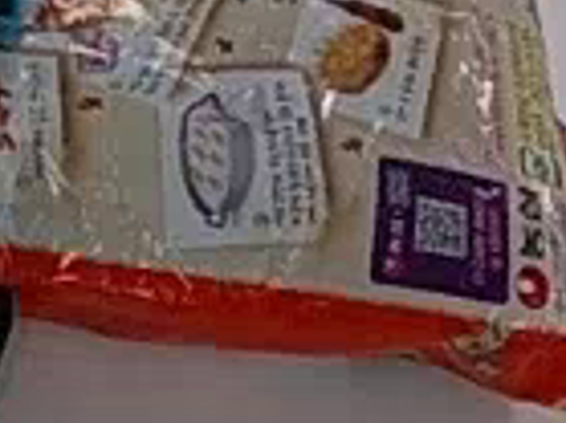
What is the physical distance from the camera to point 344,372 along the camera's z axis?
0.673 feet

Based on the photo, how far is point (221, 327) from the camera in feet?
0.59

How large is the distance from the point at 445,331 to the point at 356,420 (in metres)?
0.03

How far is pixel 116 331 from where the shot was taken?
188mm

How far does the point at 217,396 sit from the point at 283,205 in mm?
45

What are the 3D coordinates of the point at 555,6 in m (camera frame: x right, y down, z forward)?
(0.094, -0.071, 0.298)

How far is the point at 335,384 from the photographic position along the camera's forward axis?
0.666 feet

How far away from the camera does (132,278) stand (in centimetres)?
17.1

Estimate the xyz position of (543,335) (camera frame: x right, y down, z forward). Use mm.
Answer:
(54, 25, 181)

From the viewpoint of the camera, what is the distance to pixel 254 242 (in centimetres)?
17.7

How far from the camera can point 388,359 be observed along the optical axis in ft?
0.69

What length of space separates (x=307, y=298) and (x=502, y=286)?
0.137ft

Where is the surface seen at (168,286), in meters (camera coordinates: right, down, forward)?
(-0.022, 0.014, 0.172)

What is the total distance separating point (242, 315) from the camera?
0.18m

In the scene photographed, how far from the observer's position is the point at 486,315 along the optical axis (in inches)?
7.08
